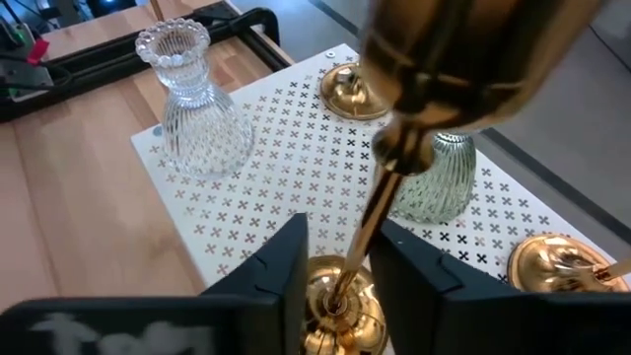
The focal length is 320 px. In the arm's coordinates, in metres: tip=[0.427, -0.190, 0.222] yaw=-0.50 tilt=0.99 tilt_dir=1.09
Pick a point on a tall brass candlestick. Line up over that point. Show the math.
Tall brass candlestick: at (460, 55)
Where the gripper would land: (344, 231)
Offset right in the image ≈ 0.013 m
Offset up in the image ≈ -0.008 m (measured parallel to the ground, though from here the point appears above the landing spot)
Image right, in the arm's axes = (cos(yaw), sin(yaw)) = (cos(-0.50), sin(-0.50)) = (0.878, -0.479)
Image up, in the arm's axes = (-sin(yaw), cos(yaw)) = (0.479, 0.878)
Move = offset right × image right + offset up × image up = 0.013 × (0.878, -0.479) + (-0.008) × (0.479, 0.878) = (0.008, -0.013) m
New position = tip + move = (0.427, -0.190) + (0.008, -0.013) = (0.435, -0.203) m
Length of the move = √(0.008² + (-0.013)²) = 0.015 m
Lined up before moving (within 0.02 m)? 0.015 < 0.02, so yes
